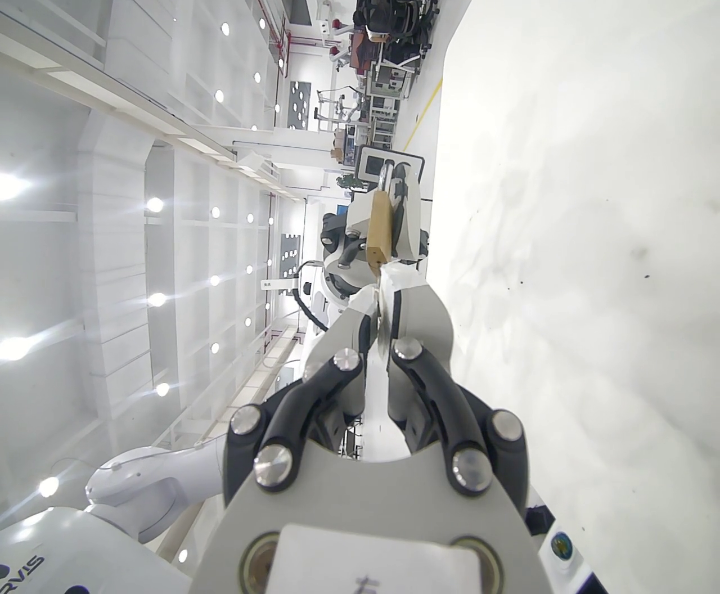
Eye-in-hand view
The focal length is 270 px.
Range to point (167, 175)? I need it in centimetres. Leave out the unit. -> 342.4
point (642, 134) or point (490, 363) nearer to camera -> point (642, 134)
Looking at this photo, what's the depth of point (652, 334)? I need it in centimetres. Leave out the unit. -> 12.9
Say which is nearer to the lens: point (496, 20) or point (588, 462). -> point (588, 462)
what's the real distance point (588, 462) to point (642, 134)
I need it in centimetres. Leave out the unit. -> 19.7
